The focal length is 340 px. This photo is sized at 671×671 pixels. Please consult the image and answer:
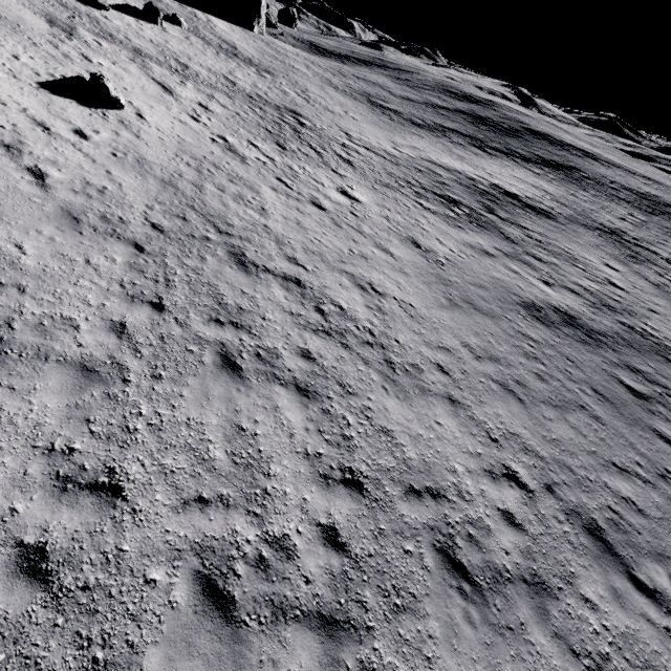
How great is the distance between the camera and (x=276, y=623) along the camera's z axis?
4770 millimetres

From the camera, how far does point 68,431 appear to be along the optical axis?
212 inches

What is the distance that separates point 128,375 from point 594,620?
9.98 meters

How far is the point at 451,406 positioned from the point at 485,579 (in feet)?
12.7

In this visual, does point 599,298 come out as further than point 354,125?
No

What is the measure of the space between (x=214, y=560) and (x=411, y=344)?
744cm

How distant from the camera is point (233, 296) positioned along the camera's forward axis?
354 inches

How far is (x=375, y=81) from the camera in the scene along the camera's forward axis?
5547cm

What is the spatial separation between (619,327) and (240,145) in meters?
20.6

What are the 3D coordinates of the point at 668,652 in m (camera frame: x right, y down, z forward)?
(6.30, 6.00, 6.35)

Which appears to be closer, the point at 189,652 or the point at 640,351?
the point at 189,652

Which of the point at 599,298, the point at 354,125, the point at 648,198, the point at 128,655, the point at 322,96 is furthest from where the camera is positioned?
the point at 648,198

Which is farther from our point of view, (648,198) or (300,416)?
(648,198)

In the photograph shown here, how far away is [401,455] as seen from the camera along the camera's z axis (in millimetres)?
7414

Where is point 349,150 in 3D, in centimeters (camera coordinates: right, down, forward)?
(102, -1333, 2417)

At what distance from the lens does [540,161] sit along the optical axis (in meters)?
42.2

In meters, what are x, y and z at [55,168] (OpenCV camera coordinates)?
(-8.06, -4.81, 9.64)

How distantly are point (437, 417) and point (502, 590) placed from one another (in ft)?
11.7

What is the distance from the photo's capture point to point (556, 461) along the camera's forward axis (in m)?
8.86

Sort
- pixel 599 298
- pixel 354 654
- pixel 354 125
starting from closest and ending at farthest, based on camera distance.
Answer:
pixel 354 654 < pixel 599 298 < pixel 354 125

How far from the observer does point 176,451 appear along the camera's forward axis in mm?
5805

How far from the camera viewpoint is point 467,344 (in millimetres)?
11438

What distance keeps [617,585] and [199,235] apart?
13.4 metres
